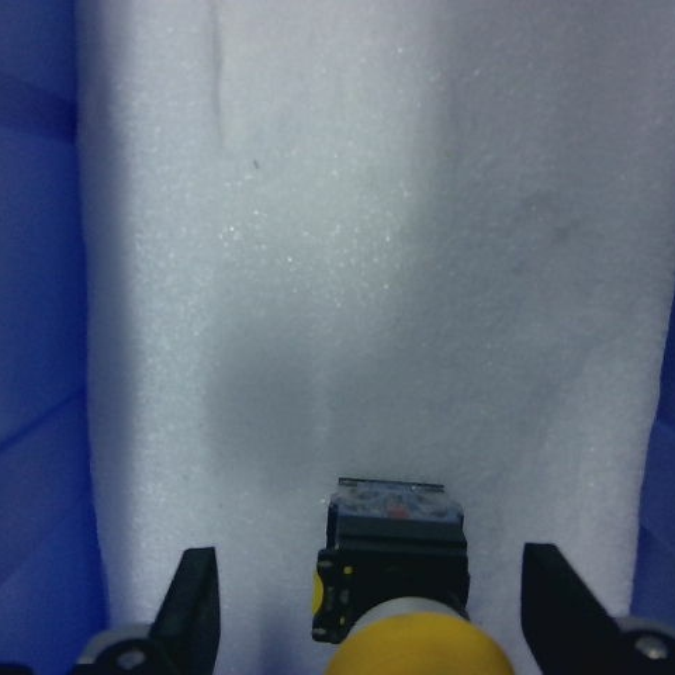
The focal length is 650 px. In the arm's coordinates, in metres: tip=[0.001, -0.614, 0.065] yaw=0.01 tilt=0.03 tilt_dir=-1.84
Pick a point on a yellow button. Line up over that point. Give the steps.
Yellow button: pixel (318, 591)
Spot straight below the gripper: (366, 573)
Error right in the picture ~ -0.012 m
Error up in the picture ~ -0.004 m
Picture right, in the arm's axes = (cos(yaw), sin(yaw)) = (cos(0.01), sin(0.01)) = (1.000, 0.010)
Picture up, in the arm's axes = (-sin(yaw), cos(yaw)) = (-0.010, 1.000)
Move = error right * picture right + error up * picture up = -0.012 * (1.000, 0.010) + (-0.004) * (-0.010, 1.000) = (-0.012, -0.004) m
New position = tip + move = (0.001, -0.614) + (-0.012, -0.004) = (-0.011, -0.618) m
Length of the move = sqrt((-0.012)**2 + (-0.004)**2) = 0.013 m
Lined up to begin with (within 0.02 m)? 0.013 < 0.02, so yes
